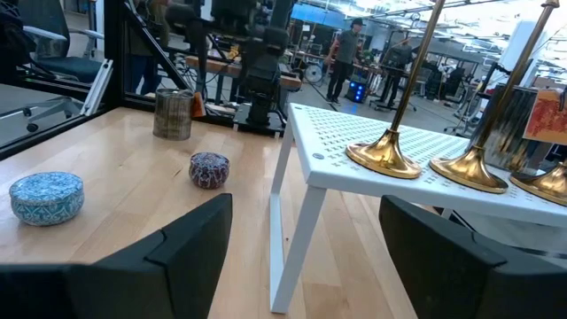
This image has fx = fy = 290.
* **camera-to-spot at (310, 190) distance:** 21.2cm
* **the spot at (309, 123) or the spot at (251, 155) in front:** the spot at (309, 123)
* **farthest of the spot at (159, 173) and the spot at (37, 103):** the spot at (37, 103)
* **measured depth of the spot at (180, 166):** 49.1cm
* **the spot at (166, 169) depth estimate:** 47.2cm
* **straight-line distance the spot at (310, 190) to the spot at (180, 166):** 34.1cm
